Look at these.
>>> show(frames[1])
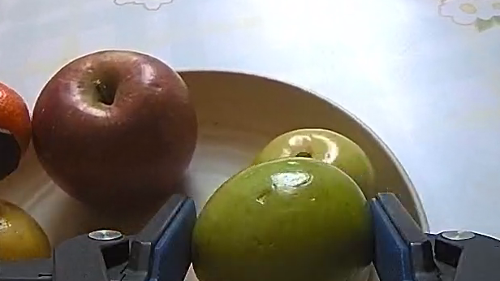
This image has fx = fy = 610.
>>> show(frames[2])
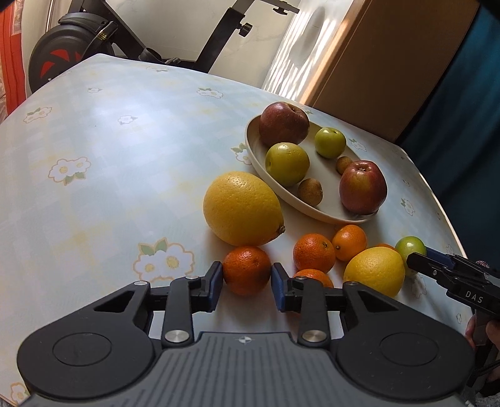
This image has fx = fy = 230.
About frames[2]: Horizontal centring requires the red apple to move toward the left.
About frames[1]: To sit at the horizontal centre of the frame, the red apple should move right.
